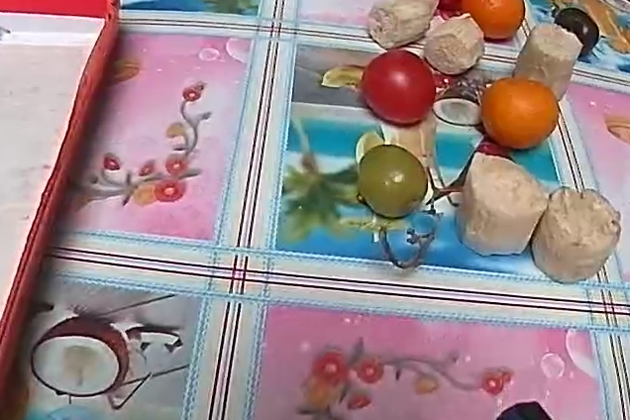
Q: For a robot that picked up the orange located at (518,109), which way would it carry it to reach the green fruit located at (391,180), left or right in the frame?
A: Left.
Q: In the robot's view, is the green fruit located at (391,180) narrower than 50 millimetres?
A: Yes.
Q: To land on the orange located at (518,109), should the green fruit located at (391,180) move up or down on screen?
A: Up.
